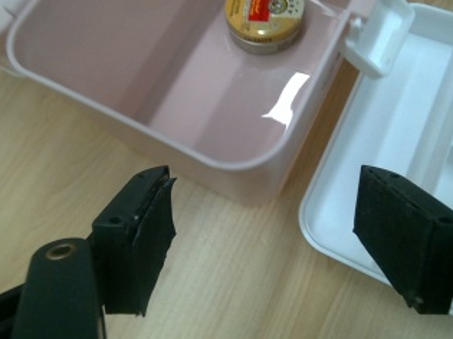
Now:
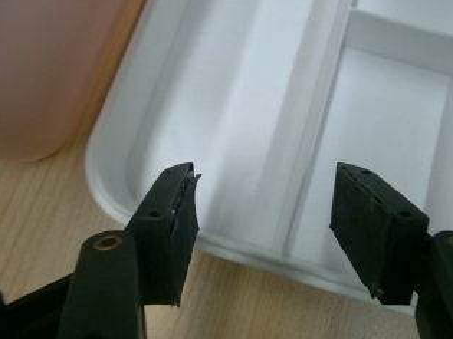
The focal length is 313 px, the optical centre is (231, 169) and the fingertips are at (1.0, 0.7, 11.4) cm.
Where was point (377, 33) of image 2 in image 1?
out of view
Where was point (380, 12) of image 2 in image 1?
out of view
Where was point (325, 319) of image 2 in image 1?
[419, 324]
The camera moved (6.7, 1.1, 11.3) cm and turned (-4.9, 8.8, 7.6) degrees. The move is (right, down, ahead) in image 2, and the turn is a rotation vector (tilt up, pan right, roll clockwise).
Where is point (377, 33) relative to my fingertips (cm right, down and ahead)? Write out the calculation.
Match in image 1: out of view, so can't triangulate
Depth ≈ 14.6 cm
Right of the camera = (x - centre x) * depth / focal length = (377 - 231) * 14.6 / 313 = 6.8 cm
Down from the camera = (y - centre y) * depth / focal length = (33 - 169) * 14.6 / 313 = -6.3 cm
From the fingertips = (right, down, depth) - fingertips = (6.8, -6.3, 14.6) - (1.0, 0.7, 11.4) = (5.8, -7.0, 3.2) cm
Between the fingers? no
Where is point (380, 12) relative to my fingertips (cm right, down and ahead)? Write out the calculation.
Match in image 1: out of view, so can't triangulate
Depth ≈ 15.9 cm
Right of the camera = (x - centre x) * depth / focal length = (380 - 231) * 15.9 / 313 = 7.6 cm
Down from the camera = (y - centre y) * depth / focal length = (12 - 169) * 15.9 / 313 = -8.0 cm
From the fingertips = (right, down, depth) - fingertips = (7.6, -8.0, 15.9) - (1.0, 0.7, 11.4) = (6.6, -8.7, 4.5) cm
Between the fingers? no
